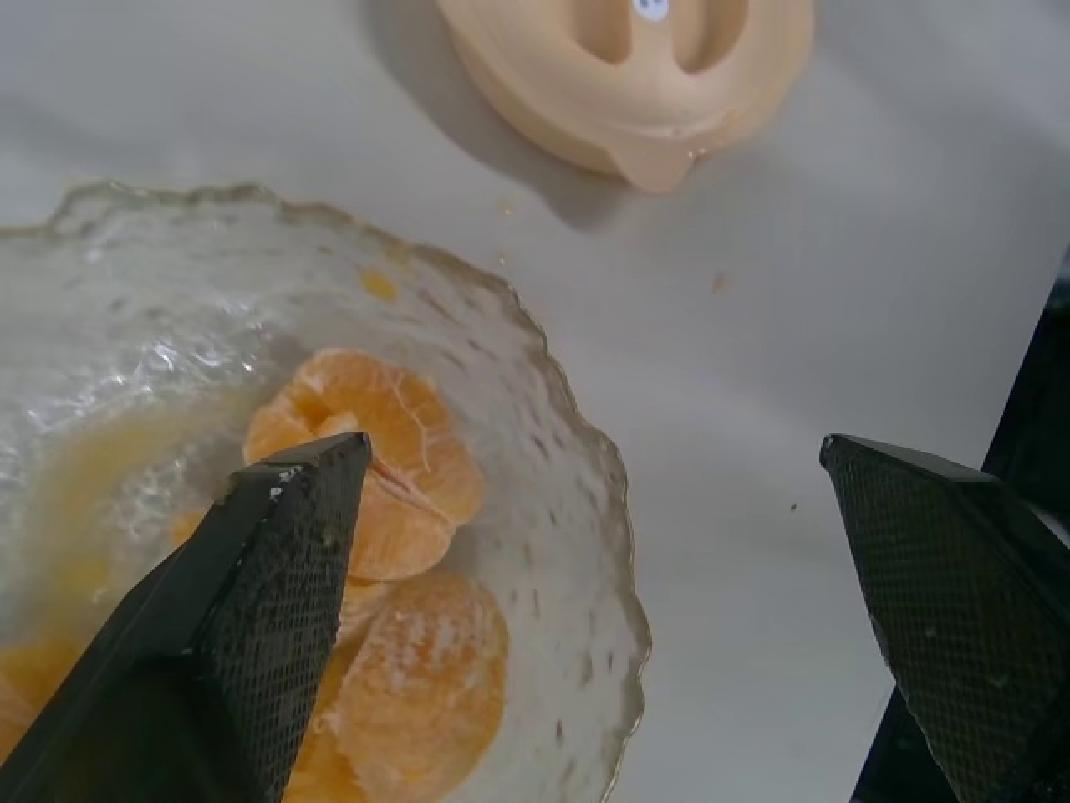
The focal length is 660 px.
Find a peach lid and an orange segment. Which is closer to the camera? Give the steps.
Peach lid: pixel (629, 87), depth ≈ 21.0 cm
Orange segment: pixel (422, 698), depth ≈ 16.0 cm
Compare the depths: 16.0 < 21.0
Closer to the camera: orange segment
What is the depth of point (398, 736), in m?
0.158
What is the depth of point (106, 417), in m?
0.174
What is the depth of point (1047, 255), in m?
0.276
